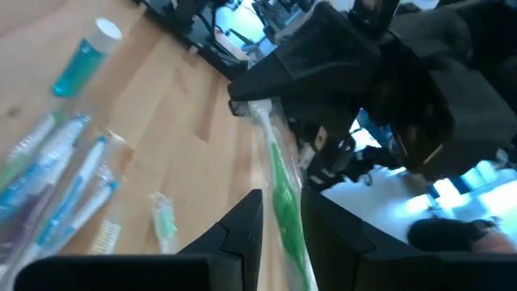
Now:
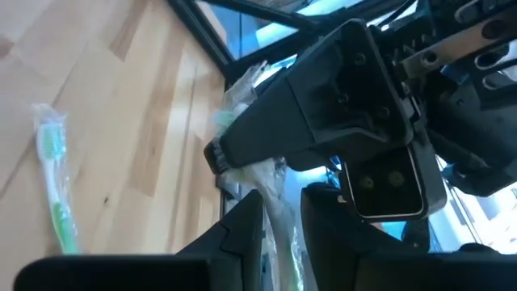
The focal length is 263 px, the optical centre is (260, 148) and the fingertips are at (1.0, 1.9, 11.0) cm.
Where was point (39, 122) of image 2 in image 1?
[154, 206]
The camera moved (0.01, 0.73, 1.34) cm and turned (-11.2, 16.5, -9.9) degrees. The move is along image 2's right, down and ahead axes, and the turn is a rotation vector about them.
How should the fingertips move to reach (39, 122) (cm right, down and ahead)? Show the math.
Match in image 1: (154, 206)
Lens distortion: small, but the point shifts too little to triangulate reliably
Depth ≈ 21.8 cm
Right of the camera ≈ -18.6 cm
Down from the camera ≈ -2.2 cm
Offset = (right, down, depth) - fingertips = (-18.6, -2.2, 21.8) - (1.0, 1.9, 11.0) = (-19.6, -4.1, 10.8) cm
Between the fingers? no
